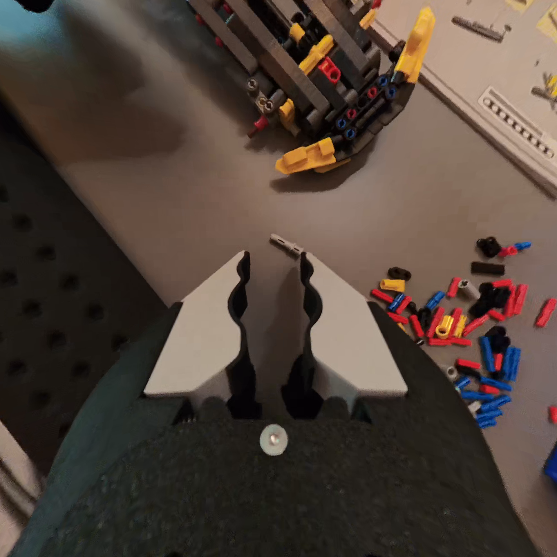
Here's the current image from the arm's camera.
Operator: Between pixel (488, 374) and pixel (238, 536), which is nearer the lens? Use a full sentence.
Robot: Looking at pixel (238, 536) and pixel (488, 374), what sits nearer the lens is pixel (238, 536).
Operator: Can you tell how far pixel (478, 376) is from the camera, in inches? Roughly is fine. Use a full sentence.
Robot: The camera depth at pixel (478, 376) is 7 in.
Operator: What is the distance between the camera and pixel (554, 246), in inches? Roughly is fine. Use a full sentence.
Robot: The z-distance from the camera to pixel (554, 246) is 7 in.
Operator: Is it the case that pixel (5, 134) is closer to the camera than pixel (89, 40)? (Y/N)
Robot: Y
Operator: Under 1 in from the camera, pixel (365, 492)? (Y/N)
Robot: N
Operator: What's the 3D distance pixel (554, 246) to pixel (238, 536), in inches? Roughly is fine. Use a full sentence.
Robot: Measured in 3D, the distance from pixel (554, 246) to pixel (238, 536) is 11 in.
